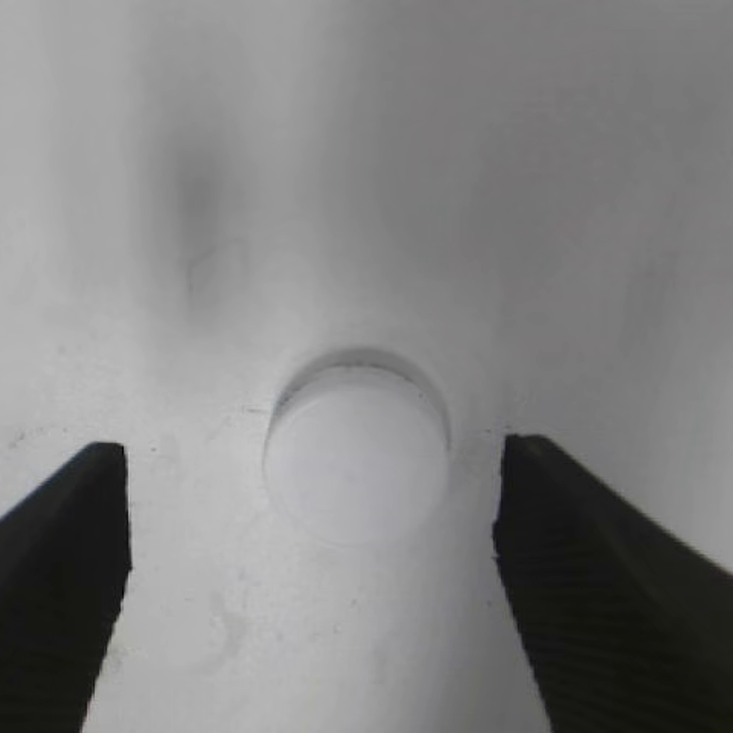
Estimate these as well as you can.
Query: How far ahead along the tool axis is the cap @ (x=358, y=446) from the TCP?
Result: 38 mm.
